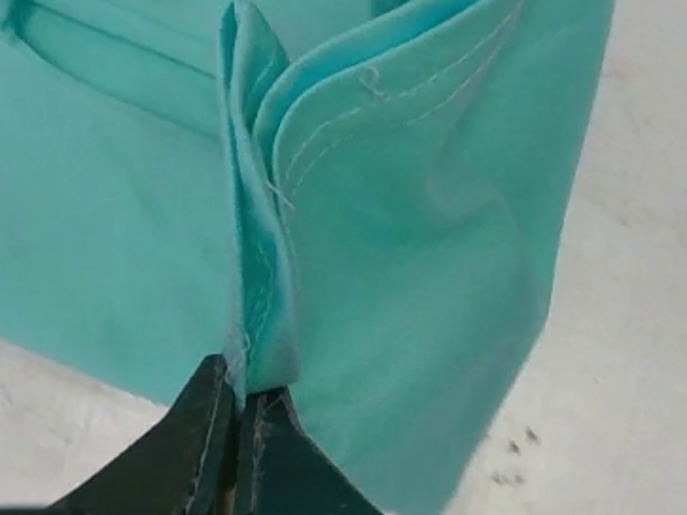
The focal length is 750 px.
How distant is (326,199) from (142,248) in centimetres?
9.2

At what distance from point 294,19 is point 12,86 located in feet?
0.336

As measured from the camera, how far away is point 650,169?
27.5cm

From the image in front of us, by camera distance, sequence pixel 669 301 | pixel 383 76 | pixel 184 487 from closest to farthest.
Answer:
pixel 184 487 → pixel 383 76 → pixel 669 301

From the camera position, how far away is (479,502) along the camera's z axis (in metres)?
0.262

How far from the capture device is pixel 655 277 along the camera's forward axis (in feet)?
0.896

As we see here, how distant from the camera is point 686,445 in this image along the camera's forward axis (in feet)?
0.886

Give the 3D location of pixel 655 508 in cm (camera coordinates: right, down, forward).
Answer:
(10.9, 8.8, 26.8)

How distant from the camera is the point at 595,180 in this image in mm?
273

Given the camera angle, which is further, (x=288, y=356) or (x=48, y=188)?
(x=48, y=188)

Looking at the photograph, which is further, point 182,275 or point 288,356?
point 182,275

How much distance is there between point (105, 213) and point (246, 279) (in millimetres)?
132

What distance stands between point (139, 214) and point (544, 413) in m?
0.158

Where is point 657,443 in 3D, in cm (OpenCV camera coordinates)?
(11.0, 6.6, 26.9)

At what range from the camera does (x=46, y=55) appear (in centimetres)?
26.0

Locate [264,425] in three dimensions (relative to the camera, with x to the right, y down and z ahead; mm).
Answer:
(-11, 24, 105)

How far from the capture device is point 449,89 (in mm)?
199

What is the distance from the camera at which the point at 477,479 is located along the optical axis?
262 millimetres

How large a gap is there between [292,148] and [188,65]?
0.109 meters

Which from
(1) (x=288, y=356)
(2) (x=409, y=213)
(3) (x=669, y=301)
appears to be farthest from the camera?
(3) (x=669, y=301)

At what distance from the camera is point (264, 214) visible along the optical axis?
0.461 feet

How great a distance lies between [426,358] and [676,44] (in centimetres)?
15.8

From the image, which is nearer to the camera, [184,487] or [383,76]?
[184,487]
